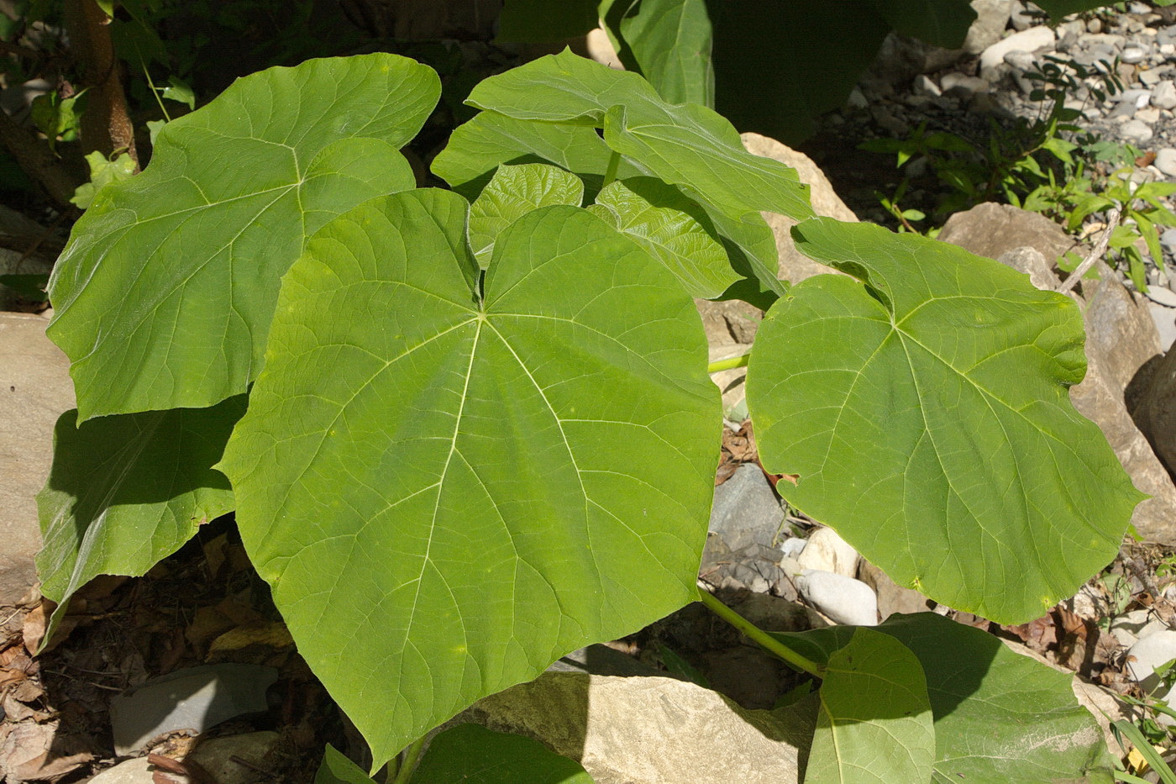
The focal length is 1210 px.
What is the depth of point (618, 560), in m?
0.521
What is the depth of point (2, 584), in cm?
82.4
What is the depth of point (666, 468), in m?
0.527
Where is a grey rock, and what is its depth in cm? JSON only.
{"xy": [187, 702], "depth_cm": 77.5}
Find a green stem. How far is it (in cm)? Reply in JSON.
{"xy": [761, 636], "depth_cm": 69.3}
